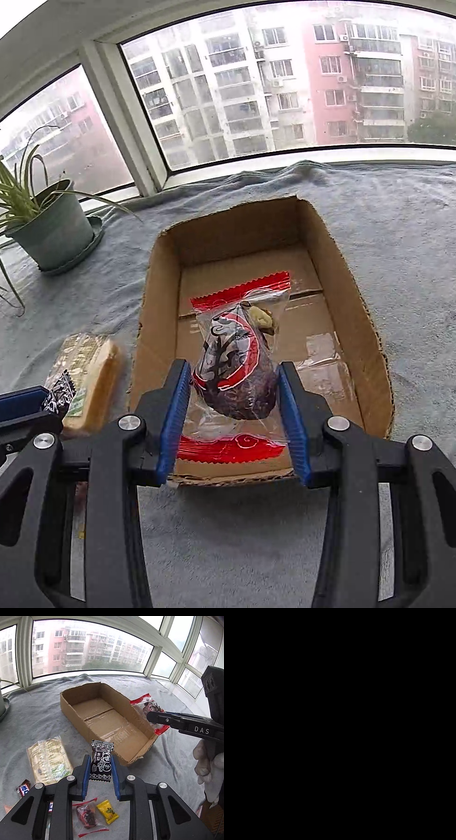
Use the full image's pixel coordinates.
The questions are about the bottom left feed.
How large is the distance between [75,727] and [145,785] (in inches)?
9.30

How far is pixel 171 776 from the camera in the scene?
0.829 feet

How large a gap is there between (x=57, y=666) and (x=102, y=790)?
20.63 inches

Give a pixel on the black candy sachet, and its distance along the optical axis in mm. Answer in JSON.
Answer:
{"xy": [102, 762], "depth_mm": 114}

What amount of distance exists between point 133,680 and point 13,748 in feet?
2.380

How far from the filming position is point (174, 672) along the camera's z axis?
112.1 cm

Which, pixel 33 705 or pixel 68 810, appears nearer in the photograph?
pixel 68 810

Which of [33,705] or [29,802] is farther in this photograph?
[33,705]

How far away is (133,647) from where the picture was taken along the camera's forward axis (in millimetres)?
559

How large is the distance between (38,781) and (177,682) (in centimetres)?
171.5

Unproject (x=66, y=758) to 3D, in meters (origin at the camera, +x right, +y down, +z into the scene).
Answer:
(-0.084, 0.056, 0.177)

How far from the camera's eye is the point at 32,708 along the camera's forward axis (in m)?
0.267

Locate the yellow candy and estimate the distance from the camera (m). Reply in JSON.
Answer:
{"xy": [107, 811], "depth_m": 0.153}

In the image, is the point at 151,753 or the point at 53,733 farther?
the point at 151,753

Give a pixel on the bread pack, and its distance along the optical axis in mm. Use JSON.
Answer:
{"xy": [48, 760], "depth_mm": 158}

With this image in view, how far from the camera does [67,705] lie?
0.770 feet

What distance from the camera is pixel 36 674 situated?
0.345 meters

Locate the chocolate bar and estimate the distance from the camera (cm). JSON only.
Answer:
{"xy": [23, 788], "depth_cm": 12.1}

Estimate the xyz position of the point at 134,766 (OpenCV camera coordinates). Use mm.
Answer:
(57, 95, 245)

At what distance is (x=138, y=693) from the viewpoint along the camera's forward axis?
0.534 metres

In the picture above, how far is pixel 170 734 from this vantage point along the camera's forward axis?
0.374 metres
